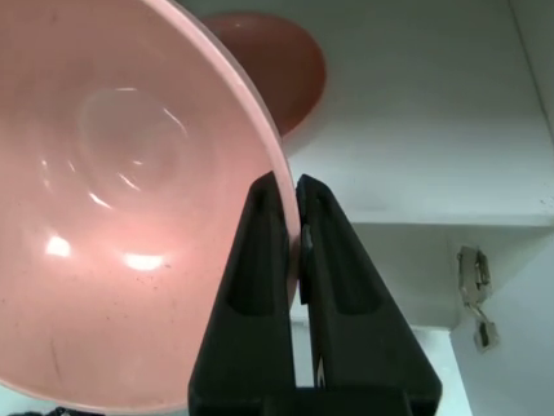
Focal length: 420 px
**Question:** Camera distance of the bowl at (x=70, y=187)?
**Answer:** 6.5 inches.

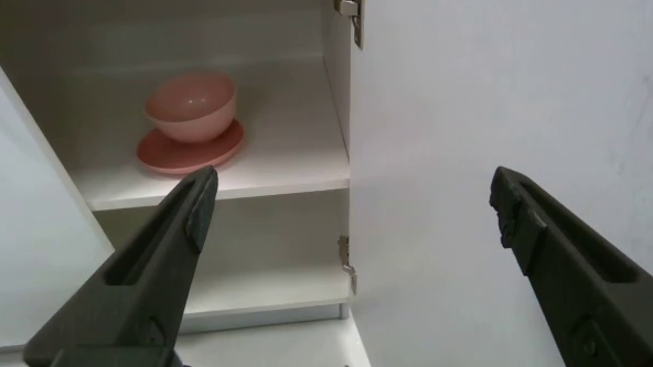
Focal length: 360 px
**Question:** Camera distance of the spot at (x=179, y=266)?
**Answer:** 3.7 inches.

